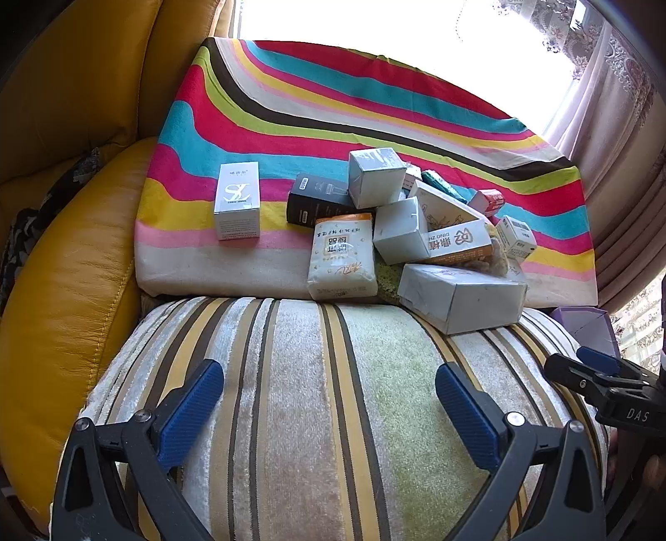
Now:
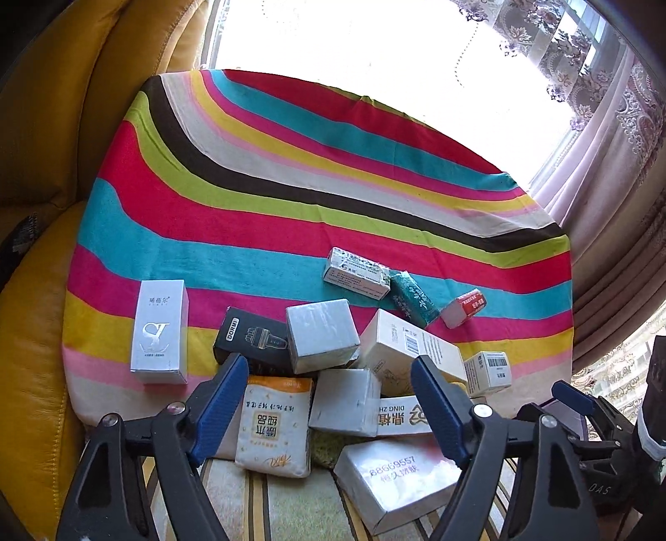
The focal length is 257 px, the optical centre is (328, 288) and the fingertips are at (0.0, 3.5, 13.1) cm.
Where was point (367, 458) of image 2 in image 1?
[426, 268]
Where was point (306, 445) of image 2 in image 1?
[373, 257]
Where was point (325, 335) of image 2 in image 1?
[380, 163]
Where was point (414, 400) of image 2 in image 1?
[456, 228]
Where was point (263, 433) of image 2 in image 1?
[334, 250]
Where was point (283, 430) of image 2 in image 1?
[352, 244]
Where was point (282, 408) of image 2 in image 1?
[349, 231]
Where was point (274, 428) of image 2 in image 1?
[344, 244]
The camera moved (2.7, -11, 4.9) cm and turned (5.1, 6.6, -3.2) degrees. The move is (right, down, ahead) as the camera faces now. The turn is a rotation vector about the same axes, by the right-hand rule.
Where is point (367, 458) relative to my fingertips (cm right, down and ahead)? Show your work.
Same point in image 1: (426, 268)
Lens distortion: too large to triangulate
Depth ≈ 14.2 cm
Right of the camera ≈ 2.6 cm
Down from the camera ≈ 11.3 cm
From the fingertips = (right, down, depth) - fingertips = (2.6, 11.3, 14.2) - (0.0, 3.5, 13.1) = (2.6, 7.8, 1.1) cm
Between the fingers? no
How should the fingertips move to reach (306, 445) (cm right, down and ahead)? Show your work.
Same point in image 1: (373, 257)
Lens distortion: too large to triangulate
Depth ≈ 14.9 cm
Right of the camera ≈ -1.5 cm
Down from the camera ≈ 10.6 cm
From the fingertips = (right, down, depth) - fingertips = (-1.5, 10.6, 14.9) - (0.0, 3.5, 13.1) = (-1.5, 7.1, 1.8) cm
Between the fingers? no
